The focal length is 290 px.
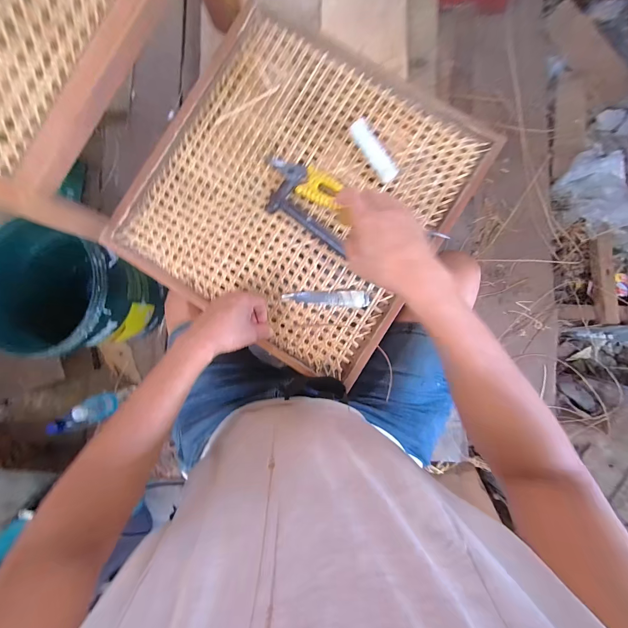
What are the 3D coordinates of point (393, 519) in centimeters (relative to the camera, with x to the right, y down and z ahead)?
(6.2, 16.1, 23.2)

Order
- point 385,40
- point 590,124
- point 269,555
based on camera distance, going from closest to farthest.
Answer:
point 269,555, point 385,40, point 590,124

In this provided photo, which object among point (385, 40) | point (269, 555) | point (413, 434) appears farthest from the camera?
point (385, 40)

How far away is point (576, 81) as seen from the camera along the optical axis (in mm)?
1088

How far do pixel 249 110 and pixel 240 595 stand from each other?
593mm

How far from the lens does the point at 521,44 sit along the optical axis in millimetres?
1001

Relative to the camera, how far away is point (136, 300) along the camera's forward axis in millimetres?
761

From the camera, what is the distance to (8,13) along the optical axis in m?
0.278

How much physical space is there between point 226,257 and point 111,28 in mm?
297

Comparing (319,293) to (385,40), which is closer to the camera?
(319,293)

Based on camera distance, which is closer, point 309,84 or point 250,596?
point 250,596

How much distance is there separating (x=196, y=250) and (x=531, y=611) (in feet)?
1.734

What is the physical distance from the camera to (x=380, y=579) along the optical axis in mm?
188

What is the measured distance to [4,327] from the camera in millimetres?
691

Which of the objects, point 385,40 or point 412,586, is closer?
point 412,586

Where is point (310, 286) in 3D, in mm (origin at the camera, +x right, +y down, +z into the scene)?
(-7, -45, 474)

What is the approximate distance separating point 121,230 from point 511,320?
103.5 cm

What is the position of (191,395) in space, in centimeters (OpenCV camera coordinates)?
(-20.0, 13.2, 47.5)

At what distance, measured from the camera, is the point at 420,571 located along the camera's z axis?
0.198 m

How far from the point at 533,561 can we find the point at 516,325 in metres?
0.833

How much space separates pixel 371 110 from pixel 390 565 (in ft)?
1.876

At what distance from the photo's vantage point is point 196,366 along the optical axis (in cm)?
34.5

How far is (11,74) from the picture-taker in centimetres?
29.8
